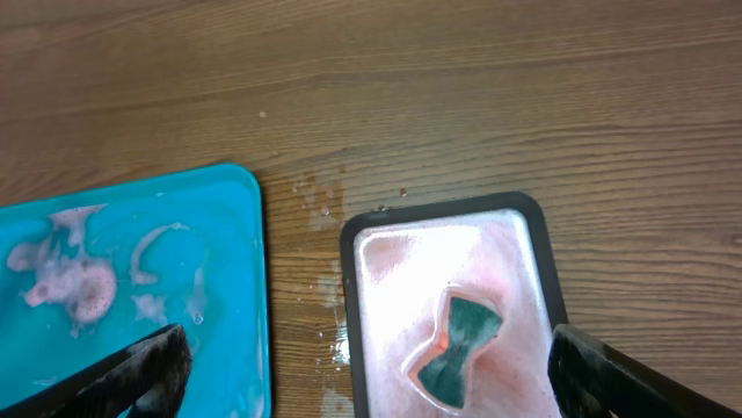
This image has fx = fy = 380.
In this wrist-cam shot, is the green hourglass-shaped sponge @ x=457, y=341 on the left or the right side of the fingers?
Answer:
Right
tool tip to the teal tray @ x=128, y=267, distance please
Roughly is fine. Say it as you would aloud.
Answer:
Forty-four centimetres
If the hand keeps moving straight where it points, how far until the fingertips are level with the green hourglass-shaped sponge @ x=457, y=341? Roughly is fine. Say it as you would aloud.
Answer:
Nineteen centimetres
